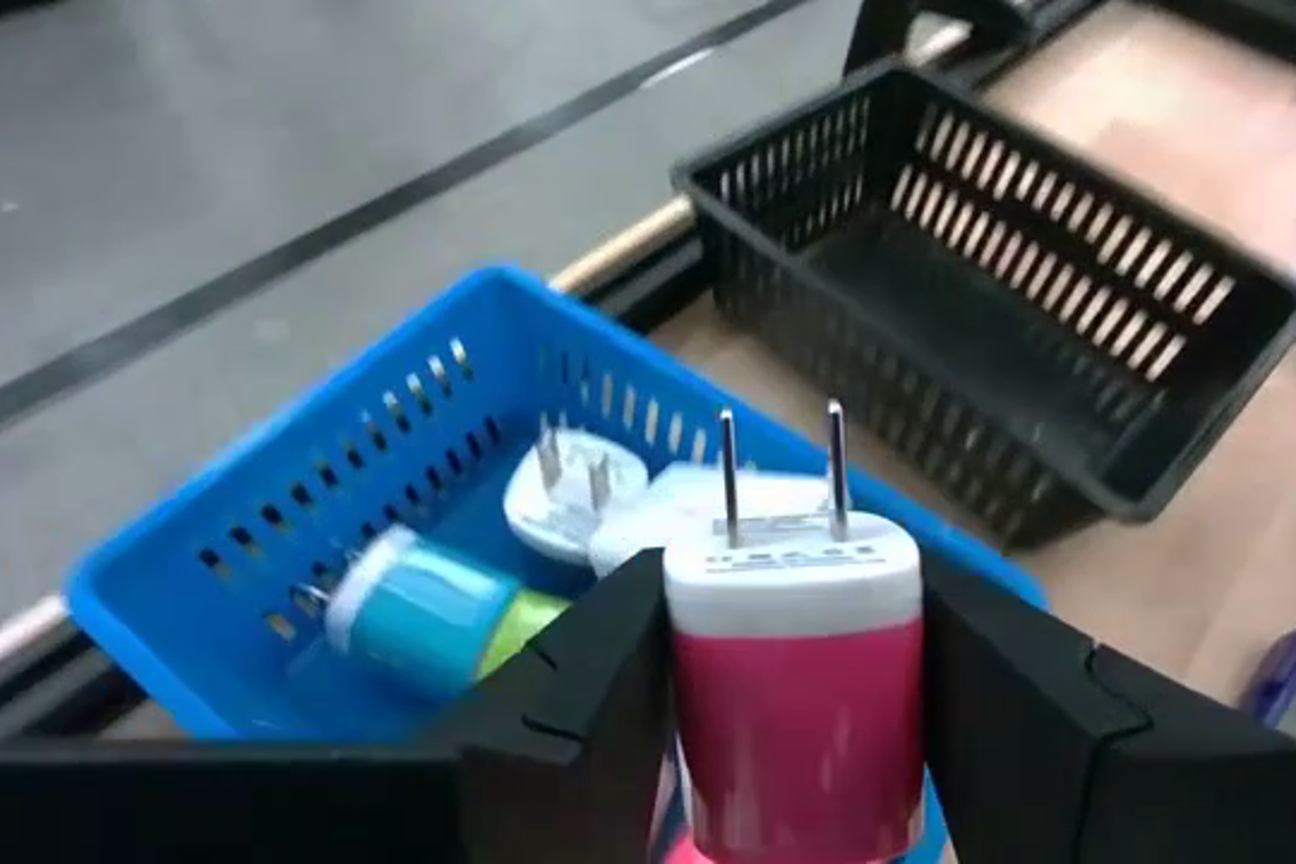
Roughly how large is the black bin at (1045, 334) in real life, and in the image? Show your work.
Actual size: about 15.3 cm
Opposite edges: (772, 120), (1203, 457)
Apparent size = sqrt((1203 - 772)^2 + (457 - 120)^2) = 547 px
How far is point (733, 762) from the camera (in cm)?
8.4
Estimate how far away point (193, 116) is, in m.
1.59
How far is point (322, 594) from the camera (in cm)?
18.2
